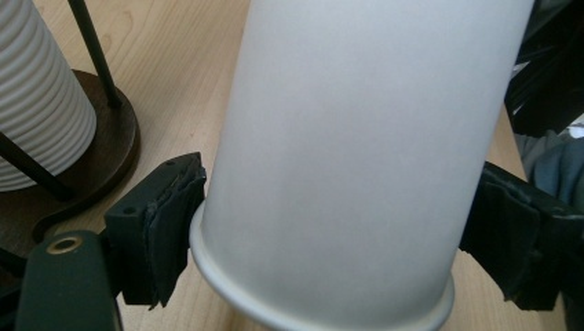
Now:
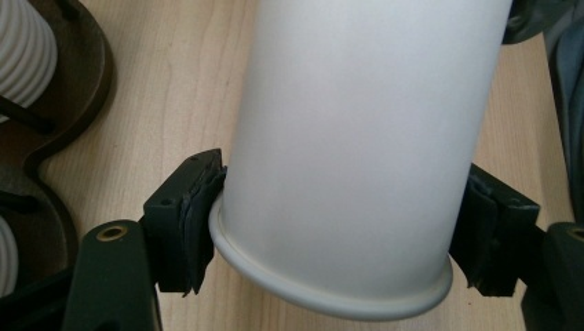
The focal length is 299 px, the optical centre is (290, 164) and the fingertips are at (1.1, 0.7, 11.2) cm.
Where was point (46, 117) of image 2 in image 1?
[68, 186]
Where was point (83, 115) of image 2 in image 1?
[102, 187]
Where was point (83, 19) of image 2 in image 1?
[123, 109]
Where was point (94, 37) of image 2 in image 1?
[129, 123]
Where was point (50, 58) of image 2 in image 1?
[88, 136]
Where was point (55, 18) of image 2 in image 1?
[101, 106]
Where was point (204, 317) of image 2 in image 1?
out of view
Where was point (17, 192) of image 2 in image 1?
[19, 254]
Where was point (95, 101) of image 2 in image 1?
[116, 176]
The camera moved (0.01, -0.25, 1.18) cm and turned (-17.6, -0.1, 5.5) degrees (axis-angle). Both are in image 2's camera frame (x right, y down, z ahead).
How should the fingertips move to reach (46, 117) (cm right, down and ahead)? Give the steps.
In image 1: (68, 186)
Lens distortion: small
With the camera's turn undone = (68, 186) rotated by (17.6, 0.1, -5.5) degrees = (64, 115)
Disparity in x = 64 - 46 = 18 px
Pixels from centre = 64 - 290 = -226 px
Depth = (focal length * move right - pixels from centre * move ahead) / disparity = (299 * 0.01 - (-226) * 1.18) / 18 = (2.99 - (-266.68)) / 18 = 269.67 / 18 = 15.0 cm
Right of the camera ≈ -12.4 cm
Down from the camera ≈ -2.4 cm
From the fingertips = (right, down, depth) - fingertips = (-12.4, -2.4, 15.0) - (1.1, 0.7, 11.2) = (-13.5, -3.1, 3.8) cm
Between the fingers? no
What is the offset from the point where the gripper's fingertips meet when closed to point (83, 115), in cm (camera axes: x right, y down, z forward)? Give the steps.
In image 1: (102, 187)
Lens distortion: small
With the camera's turn undone = (102, 187) rotated by (17.6, 0.1, -5.5) degrees = (99, 113)
Disparity in x = 99 - 83 = 16 px
Pixels from centre = 99 - 290 = -191 px
Depth = (focal length * move right - pixels from centre * move ahead) / disparity = (299 * 0.01 - (-191) * 1.18) / 16 = (2.99 - (-225.38)) / 16 = 228.37 / 16 = 14.3 cm
Right of the camera = (x - centre x) * depth / focal length = (83 - 290) * 14.3 / 299 = -9.9 cm
Down from the camera = (y - centre y) * depth / focal length = (115 - 164) * 14.3 / 299 = -2.3 cm
From the fingertips = (right, down, depth) - fingertips = (-9.9, -2.3, 14.3) - (1.1, 0.7, 11.2) = (-11.0, -3.0, 3.1) cm
Between the fingers? no
